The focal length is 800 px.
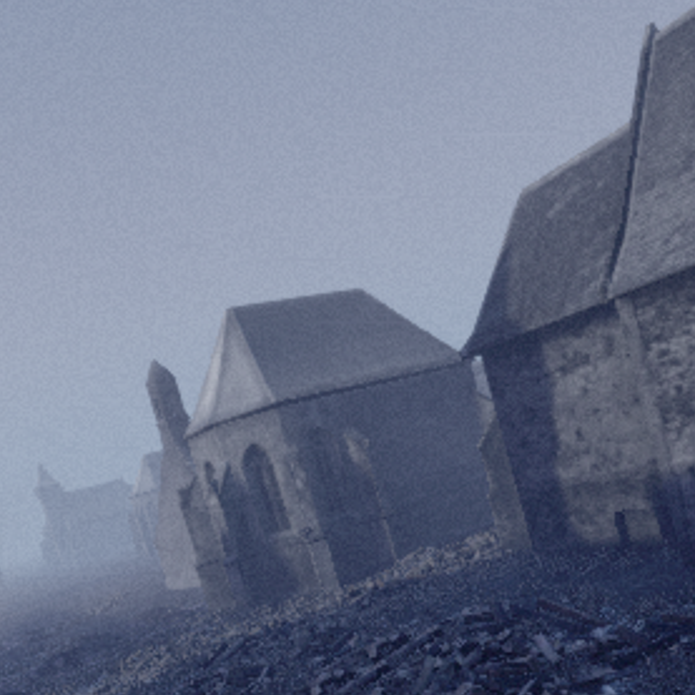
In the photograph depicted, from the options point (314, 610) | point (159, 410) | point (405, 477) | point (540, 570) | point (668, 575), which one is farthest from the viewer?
point (159, 410)

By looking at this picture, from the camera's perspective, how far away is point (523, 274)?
24.7 m

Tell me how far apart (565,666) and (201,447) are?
2155 cm

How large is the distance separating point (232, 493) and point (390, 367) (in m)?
8.68

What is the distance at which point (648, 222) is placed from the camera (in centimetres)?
1997

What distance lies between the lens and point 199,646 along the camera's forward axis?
2457cm

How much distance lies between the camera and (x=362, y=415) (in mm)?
32965

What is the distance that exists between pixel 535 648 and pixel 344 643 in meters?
7.25

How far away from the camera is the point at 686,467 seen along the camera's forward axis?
18772mm

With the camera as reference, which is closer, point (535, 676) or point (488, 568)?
point (535, 676)

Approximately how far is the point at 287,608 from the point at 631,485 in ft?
44.7

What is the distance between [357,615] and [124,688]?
23.1 feet

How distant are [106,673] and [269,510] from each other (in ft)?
29.6

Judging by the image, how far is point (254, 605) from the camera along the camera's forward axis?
29.7 metres

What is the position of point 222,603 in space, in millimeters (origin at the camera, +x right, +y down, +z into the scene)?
(-5231, 10836, 32552)

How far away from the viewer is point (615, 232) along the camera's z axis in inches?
809

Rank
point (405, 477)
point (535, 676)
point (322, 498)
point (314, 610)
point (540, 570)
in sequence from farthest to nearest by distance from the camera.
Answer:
point (405, 477) → point (322, 498) → point (314, 610) → point (540, 570) → point (535, 676)

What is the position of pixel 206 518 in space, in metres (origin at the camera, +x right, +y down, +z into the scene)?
(-5.81, 7.29, 33.12)

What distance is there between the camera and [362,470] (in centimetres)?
3163

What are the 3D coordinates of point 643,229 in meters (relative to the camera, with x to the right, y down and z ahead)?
(7.23, -2.69, 19.99)

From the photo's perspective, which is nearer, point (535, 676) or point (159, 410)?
point (535, 676)

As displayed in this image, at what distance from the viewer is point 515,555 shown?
2517cm

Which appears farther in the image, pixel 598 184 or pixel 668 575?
pixel 598 184
